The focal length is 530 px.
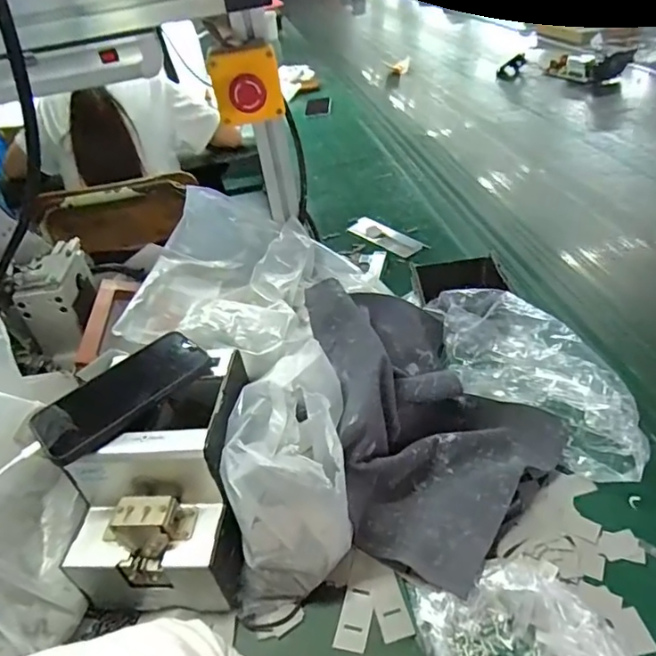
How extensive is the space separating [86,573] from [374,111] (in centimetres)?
148.8

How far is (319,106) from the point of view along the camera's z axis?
1680mm

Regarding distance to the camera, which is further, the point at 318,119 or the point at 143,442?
the point at 318,119

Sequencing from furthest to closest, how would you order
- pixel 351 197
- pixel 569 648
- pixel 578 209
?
pixel 351 197
pixel 578 209
pixel 569 648

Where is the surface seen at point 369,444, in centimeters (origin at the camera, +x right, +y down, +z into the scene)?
(3.8, 10.6, 48.0)

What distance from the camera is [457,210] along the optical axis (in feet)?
3.283

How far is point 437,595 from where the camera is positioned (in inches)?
16.84

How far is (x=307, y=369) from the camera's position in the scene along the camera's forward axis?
47.1 cm

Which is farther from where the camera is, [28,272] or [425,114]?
[425,114]

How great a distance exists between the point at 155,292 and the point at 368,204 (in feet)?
1.873

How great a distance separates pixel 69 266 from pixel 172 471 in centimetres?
29.0

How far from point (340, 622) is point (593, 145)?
117.9 centimetres

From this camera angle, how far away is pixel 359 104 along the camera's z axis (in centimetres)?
165.5

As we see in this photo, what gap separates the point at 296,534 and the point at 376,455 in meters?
0.107

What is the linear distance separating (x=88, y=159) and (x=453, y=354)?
3.354 ft

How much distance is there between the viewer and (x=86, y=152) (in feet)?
4.013

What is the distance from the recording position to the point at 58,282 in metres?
0.561

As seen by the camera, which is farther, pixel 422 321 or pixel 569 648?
pixel 422 321

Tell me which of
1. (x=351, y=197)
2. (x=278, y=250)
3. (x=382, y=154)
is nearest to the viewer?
(x=278, y=250)

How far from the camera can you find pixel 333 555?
1.402 ft

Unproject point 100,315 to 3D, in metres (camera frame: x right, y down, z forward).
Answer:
(-0.257, -0.014, 0.595)

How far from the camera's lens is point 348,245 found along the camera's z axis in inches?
37.19

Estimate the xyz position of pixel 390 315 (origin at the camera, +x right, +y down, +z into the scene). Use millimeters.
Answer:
(72, -14, 607)
